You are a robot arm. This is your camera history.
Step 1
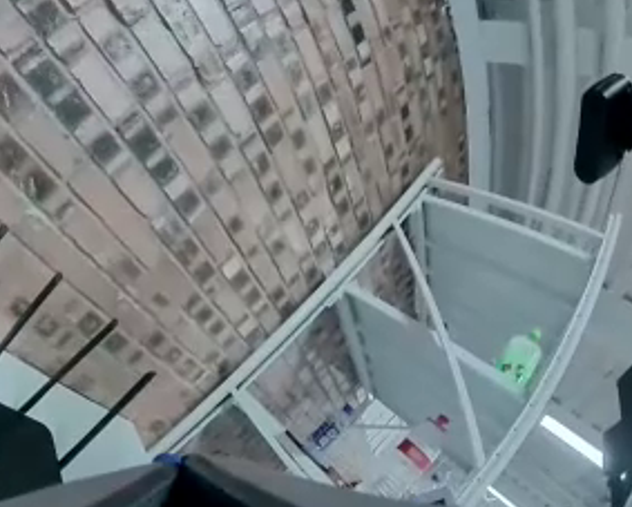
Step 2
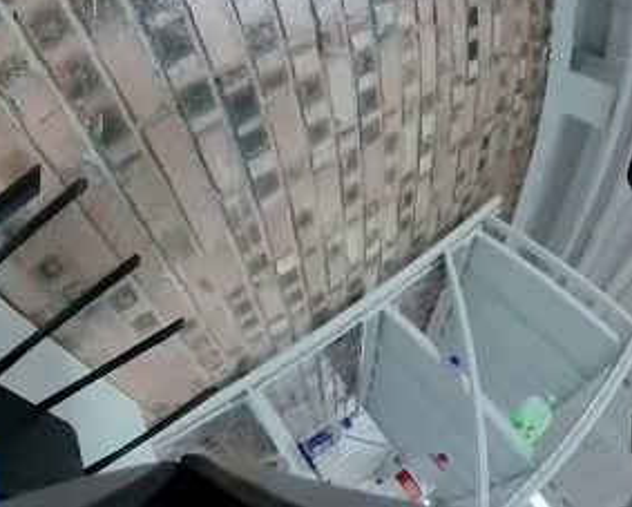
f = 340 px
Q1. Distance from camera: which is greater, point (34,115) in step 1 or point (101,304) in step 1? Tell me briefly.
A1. That's point (101,304) in step 1.

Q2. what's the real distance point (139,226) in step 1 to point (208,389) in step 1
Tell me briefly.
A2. roughly 554 mm

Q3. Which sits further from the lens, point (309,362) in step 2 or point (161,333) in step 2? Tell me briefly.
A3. I think point (309,362) in step 2.

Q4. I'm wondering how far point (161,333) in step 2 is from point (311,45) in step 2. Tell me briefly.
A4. I get 491 mm.

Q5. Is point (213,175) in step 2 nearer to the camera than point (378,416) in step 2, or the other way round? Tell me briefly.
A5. Point (213,175) in step 2 is in front.

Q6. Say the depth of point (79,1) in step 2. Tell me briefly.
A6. Depth: 276 mm.

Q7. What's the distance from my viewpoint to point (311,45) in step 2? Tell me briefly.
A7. The camera is 520 mm from point (311,45) in step 2.

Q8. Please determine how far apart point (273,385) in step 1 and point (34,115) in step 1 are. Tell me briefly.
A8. The distance is about 1067 mm.

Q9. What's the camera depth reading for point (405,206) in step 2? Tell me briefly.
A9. 951 mm or so.

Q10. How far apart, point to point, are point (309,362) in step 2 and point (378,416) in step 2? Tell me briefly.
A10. Roughly 688 mm in a straight line.

